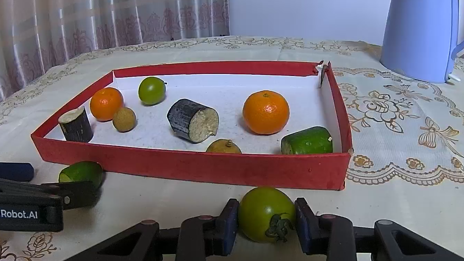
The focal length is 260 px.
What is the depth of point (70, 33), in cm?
68.5
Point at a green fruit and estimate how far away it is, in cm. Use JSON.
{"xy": [265, 212], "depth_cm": 12.2}
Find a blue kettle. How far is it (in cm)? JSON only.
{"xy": [420, 47], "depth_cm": 36.8}
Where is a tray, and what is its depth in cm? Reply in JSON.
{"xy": [150, 150], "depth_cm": 17.0}
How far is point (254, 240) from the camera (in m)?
0.134
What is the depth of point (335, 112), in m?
0.237
